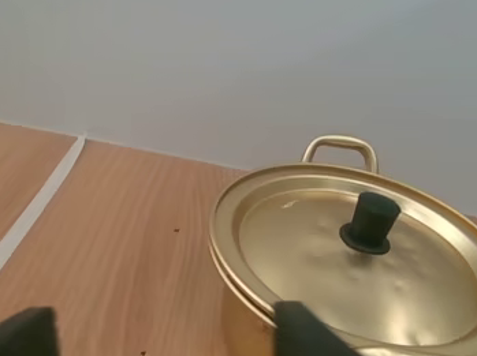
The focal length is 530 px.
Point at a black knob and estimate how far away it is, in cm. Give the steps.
Location: (365, 233)
Endpoints: (361, 251), (377, 194)
Size in the image = √((377 − 361)² + (251 − 194)²) = 59 px
Actual size ≈ 3.2 cm
Distance = focal length × actual size / size in the image = 530 × 3.2 / 59 = 28.7 cm
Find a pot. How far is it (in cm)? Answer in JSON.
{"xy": [392, 268], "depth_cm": 27.3}
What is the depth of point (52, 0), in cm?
44.0
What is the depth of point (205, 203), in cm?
44.4
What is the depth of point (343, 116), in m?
0.470
